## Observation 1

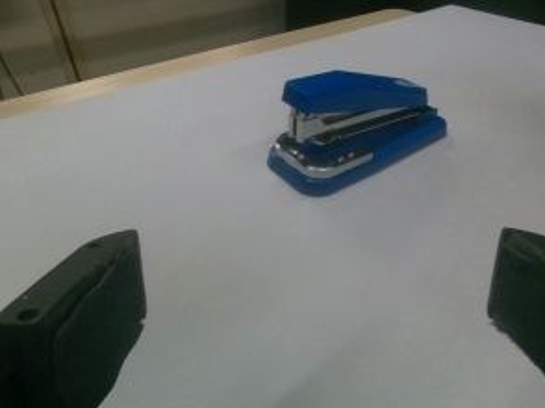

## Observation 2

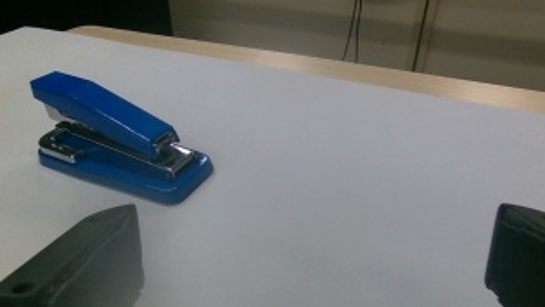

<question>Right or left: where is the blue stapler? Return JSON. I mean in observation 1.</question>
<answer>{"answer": "right"}</answer>
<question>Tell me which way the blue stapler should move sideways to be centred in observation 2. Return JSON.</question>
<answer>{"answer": "right"}</answer>
